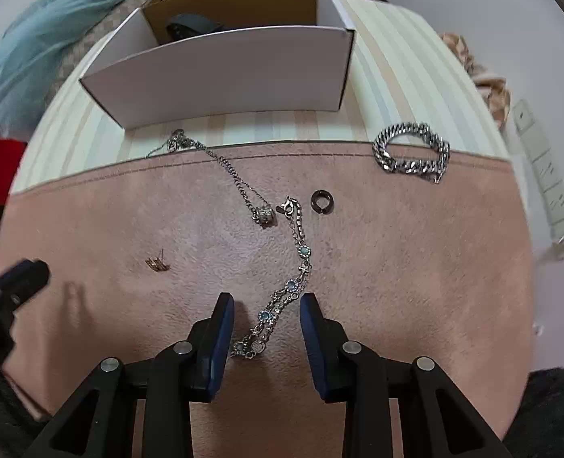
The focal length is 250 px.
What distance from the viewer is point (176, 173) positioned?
0.156 m

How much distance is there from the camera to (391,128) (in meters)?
0.159

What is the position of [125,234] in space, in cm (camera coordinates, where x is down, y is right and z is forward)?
(0.3, -10.5, 14.5)

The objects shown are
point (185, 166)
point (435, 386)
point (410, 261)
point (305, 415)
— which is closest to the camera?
point (435, 386)

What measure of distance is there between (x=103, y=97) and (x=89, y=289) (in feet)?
0.465

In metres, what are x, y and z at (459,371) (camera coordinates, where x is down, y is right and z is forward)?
(0.089, 0.116, 0.110)

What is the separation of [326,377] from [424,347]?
0.093 meters

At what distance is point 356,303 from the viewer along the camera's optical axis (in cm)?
12.8

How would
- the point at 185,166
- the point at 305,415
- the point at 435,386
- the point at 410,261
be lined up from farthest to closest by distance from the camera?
the point at 185,166 > the point at 410,261 > the point at 305,415 > the point at 435,386

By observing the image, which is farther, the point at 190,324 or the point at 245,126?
the point at 245,126

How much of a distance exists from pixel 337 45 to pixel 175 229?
0.147m

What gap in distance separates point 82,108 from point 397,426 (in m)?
0.413

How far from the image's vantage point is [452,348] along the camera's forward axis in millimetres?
115

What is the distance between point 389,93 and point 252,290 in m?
0.187

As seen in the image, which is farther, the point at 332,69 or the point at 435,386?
the point at 332,69

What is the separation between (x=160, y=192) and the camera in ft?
0.500

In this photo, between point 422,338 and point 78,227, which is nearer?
point 422,338

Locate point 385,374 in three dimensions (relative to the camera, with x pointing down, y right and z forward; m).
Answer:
(0.042, 0.031, 0.059)

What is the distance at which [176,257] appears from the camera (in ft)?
0.456

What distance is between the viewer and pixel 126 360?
0.392 ft

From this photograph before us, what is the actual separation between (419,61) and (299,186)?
0.213 meters

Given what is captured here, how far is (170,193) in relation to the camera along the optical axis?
152 millimetres

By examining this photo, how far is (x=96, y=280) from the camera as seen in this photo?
0.136 m
